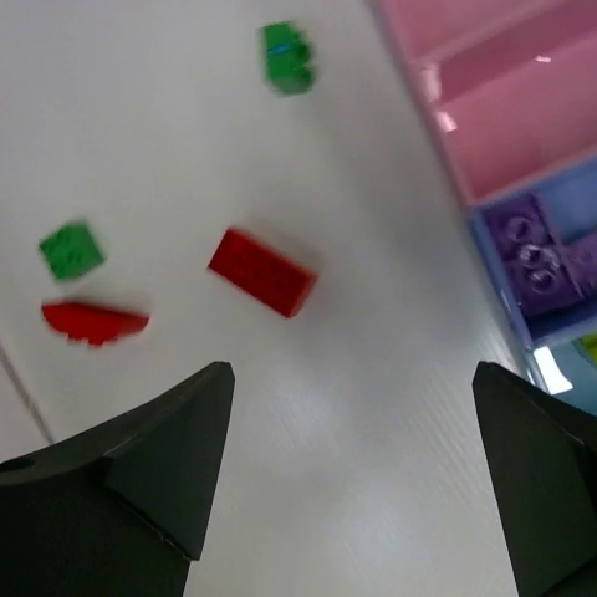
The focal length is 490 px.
Query: If you packed items into a bag while scanning the picture left to right, would the dark green lego near (x=71, y=251) go in after the red lego near (x=243, y=260)?
Options: yes | no
Result: no
Query: Suppose the robot picks up the red lego near (x=243, y=260), then the dark green lego near (x=71, y=251). Which way does its hand move between the picks, left or right?
Options: right | left
Result: left
